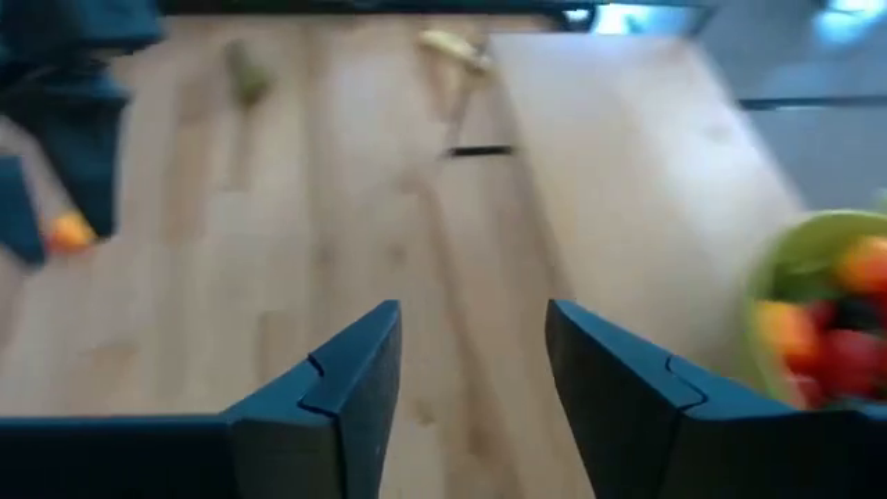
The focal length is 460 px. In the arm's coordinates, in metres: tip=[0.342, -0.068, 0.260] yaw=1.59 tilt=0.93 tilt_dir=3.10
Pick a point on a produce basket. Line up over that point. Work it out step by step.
Produce basket: at (818, 312)
Where the gripper would land: (423, 467)
Gap right in the image ≈ 0.175 m
Gap up in the image ≈ 0.047 m
Image right, in the arm's axes = (cos(yaw), sin(yaw)) = (cos(1.59), sin(1.59)) = (-0.019, 1.000)
Image up, in the arm's axes = (-sin(yaw), cos(yaw)) = (-1.000, -0.019)
Move = gap right × image right + gap up × image up = 0.175 × (-0.019, 1.000) + 0.047 × (-1.000, -0.019) = (-0.050, 0.174) m
New position = tip + move = (0.342, -0.068) + (-0.050, 0.174) = (0.292, 0.106) m
Distance to move = √((-0.050)² + 0.174²) = 0.181 m
Lined up before moving (within 0.02 m)? 0.181 ≥ 0.02, so no
